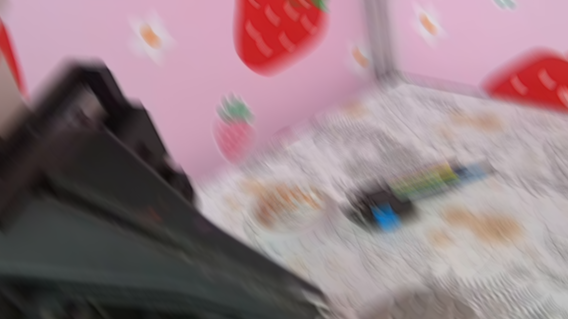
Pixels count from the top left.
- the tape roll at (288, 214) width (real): 96 millimetres
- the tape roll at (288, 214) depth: 575 millimetres
